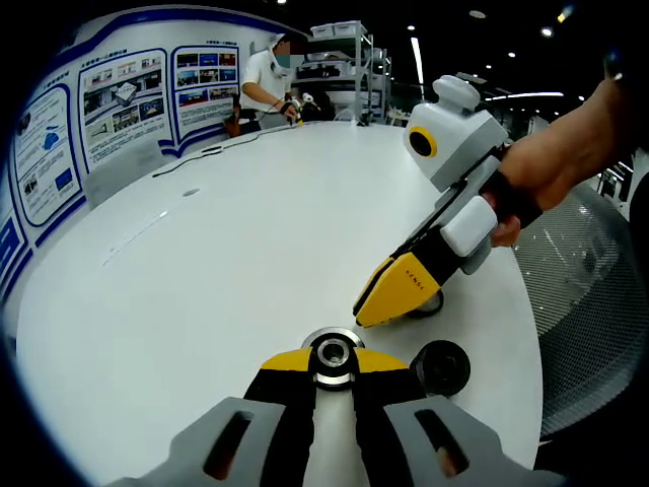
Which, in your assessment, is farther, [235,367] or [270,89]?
[270,89]

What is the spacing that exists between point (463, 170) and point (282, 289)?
0.18 meters

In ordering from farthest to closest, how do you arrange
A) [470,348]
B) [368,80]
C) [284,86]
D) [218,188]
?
[368,80] > [284,86] > [218,188] > [470,348]

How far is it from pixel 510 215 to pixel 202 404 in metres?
0.27

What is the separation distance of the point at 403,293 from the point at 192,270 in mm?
215

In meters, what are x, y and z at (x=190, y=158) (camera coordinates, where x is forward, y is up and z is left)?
(0.696, 0.373, 0.574)

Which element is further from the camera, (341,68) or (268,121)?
(341,68)

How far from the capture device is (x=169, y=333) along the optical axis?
0.14 metres

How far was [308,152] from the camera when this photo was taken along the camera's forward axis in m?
0.59

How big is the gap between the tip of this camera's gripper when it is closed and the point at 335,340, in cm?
1.3

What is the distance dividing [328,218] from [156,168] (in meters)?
0.98

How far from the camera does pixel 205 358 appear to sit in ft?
0.42

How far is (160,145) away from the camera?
1.44 metres

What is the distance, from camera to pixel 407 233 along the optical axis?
10.09 inches

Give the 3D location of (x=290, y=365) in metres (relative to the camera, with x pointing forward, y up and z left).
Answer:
(0.081, -0.050, 0.016)

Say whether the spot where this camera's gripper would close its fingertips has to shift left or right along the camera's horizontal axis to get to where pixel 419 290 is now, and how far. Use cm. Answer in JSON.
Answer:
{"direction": "right", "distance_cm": 4.8}

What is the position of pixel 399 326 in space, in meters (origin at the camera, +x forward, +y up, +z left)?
(0.156, -0.061, -0.056)

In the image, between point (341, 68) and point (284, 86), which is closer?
point (284, 86)

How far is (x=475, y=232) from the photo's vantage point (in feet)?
0.32

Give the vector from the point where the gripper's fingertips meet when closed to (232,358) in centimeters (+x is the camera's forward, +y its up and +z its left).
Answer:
(1.7, -2.2, 7.4)

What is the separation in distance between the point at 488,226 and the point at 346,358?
0.373 feet

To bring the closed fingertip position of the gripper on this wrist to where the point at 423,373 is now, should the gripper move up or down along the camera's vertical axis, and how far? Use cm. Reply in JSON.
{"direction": "down", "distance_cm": 1.8}

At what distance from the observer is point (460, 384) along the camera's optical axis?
0.10m

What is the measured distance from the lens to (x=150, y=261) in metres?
0.21

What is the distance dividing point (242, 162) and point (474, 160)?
1.906 feet

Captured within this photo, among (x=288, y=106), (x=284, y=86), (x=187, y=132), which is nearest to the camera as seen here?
(x=288, y=106)

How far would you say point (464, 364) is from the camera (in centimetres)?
10.5
